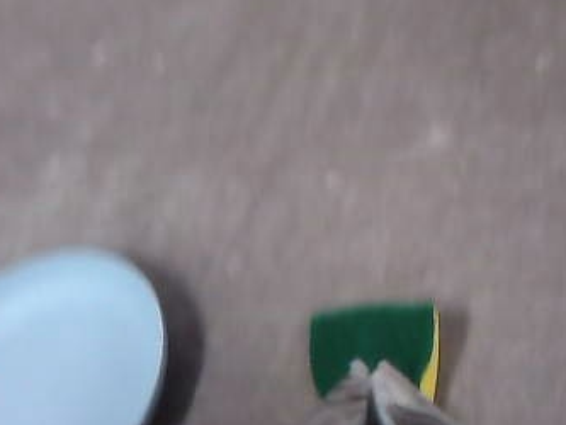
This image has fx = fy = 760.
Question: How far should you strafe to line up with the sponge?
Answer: Right 0.1 cm

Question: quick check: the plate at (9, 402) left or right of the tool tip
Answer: Left

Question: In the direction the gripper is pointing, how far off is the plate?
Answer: About 29.5 cm

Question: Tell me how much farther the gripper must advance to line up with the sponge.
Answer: About 22.3 cm

